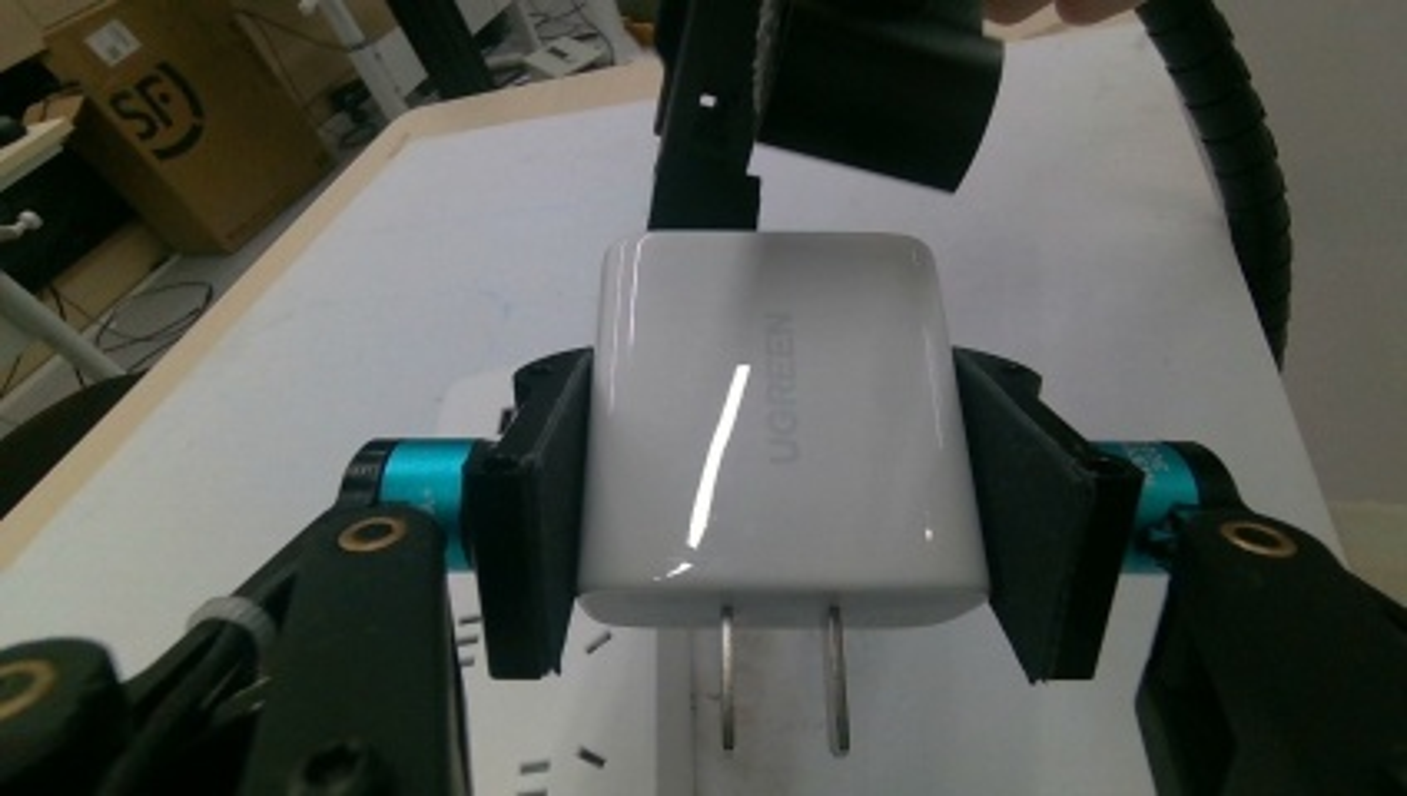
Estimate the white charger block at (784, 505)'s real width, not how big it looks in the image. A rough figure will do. 5 cm
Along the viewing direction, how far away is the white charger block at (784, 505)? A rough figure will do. 9 cm
